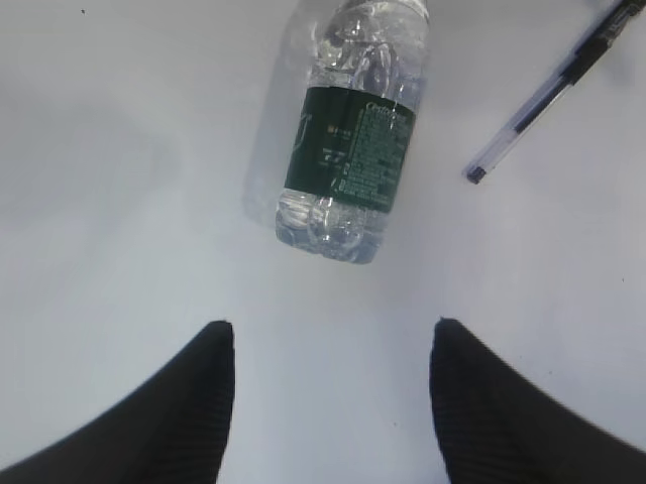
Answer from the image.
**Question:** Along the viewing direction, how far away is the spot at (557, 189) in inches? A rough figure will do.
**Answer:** Approximately 12 inches

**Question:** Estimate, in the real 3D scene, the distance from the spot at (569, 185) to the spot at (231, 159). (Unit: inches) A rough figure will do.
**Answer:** Approximately 8 inches

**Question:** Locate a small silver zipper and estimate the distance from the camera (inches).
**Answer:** I can't see the small silver zipper here.

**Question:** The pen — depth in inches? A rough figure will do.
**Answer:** Approximately 12 inches

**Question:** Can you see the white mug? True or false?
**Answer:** False

